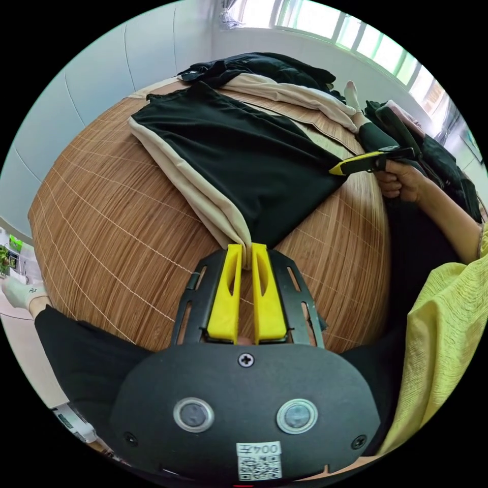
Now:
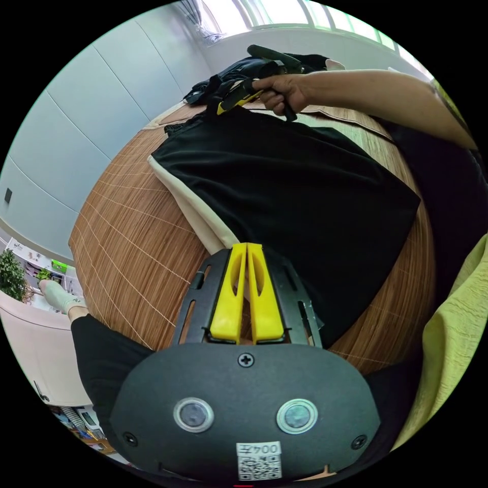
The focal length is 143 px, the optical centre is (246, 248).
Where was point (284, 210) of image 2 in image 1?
[274, 205]
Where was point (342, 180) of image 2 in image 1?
[323, 189]
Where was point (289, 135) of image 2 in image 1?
[283, 139]
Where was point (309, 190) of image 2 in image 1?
[295, 192]
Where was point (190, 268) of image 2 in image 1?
[178, 248]
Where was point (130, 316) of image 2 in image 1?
[101, 302]
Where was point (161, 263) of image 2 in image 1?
[143, 242]
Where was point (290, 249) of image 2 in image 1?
[277, 239]
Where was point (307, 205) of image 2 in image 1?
[293, 204]
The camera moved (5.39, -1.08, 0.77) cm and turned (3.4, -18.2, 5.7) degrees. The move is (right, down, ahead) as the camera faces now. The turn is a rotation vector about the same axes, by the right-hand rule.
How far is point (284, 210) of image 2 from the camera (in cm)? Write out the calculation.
Same point in image 1: (274, 205)
Lens distortion: small
Corrected for the turn = (274, 205) rotated by (-3.4, 18.2, -5.7) degrees = (320, 204)
Parallax in x = 320 − 284 = 36 px
Pixels from centre = 320 − 246 = 74 px
Depth = (focal length × move right − pixels from centre × move ahead) / parallax = (143 × 5.39 − 74 × 0.77) / 36 = (770.77 − 56.98) / 36 = 713.79 / 36 = 19.8 cm
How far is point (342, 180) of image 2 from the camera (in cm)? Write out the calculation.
Same point in image 1: (323, 189)
Lens distortion: too large to triangulate
Depth ≈ 19.3 cm
